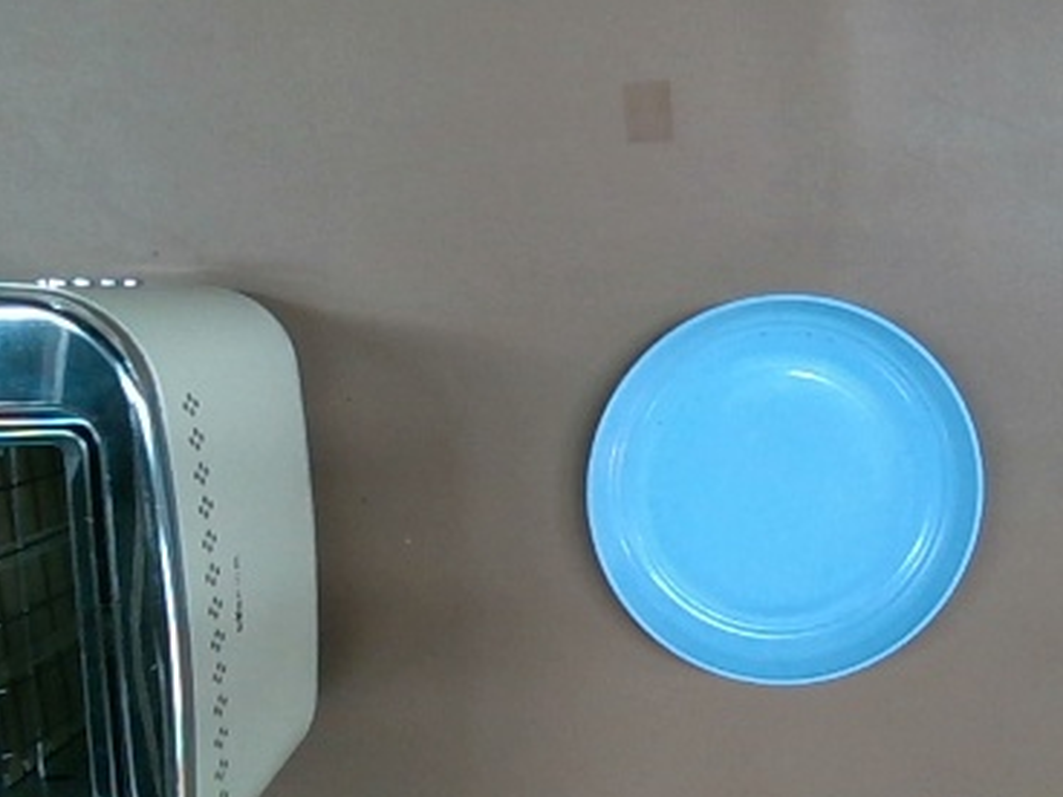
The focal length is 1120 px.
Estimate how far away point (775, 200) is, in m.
0.56
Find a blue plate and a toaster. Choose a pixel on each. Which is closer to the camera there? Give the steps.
Blue plate: pixel (787, 460), depth: about 57.3 cm
Toaster: pixel (88, 431), depth: about 38.8 cm
Compare the depths: 38.8 < 57.3
Answer: toaster
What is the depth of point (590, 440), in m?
0.58
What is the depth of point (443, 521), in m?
0.58
